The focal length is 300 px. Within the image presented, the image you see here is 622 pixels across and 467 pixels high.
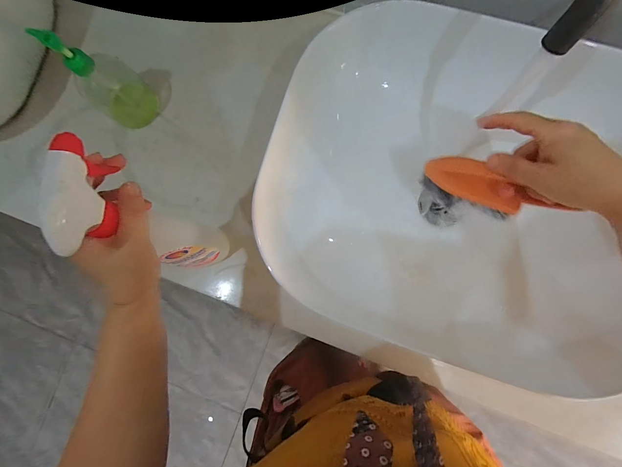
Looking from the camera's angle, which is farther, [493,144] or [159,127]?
[159,127]

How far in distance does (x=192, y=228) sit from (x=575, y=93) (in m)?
0.590

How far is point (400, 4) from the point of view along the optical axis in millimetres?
363

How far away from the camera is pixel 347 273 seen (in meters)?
0.424

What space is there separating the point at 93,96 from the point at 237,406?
1202 millimetres

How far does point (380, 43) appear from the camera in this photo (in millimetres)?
390

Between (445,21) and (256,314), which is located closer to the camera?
(445,21)

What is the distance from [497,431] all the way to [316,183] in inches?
50.20

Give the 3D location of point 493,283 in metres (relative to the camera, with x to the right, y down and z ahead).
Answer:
(0.264, 0.072, 0.430)

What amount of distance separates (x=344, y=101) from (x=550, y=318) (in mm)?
408

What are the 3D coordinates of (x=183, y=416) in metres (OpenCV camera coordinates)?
(-0.431, 0.618, 1.002)

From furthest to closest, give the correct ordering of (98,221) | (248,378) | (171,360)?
(248,378)
(171,360)
(98,221)

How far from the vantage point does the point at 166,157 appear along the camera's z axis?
0.507 m

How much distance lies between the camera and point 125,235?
0.834 ft

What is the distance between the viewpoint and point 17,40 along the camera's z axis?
0.455 m

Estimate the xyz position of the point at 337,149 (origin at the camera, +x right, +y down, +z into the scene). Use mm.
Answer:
(38, -122, 430)

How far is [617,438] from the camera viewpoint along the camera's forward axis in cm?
41.1

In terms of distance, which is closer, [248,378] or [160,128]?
[160,128]

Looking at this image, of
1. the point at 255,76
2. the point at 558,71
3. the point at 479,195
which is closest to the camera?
the point at 479,195

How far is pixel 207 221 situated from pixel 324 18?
402mm

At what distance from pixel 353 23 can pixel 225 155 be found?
275 mm

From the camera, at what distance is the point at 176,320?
4.090 feet

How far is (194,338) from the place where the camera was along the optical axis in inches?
50.09
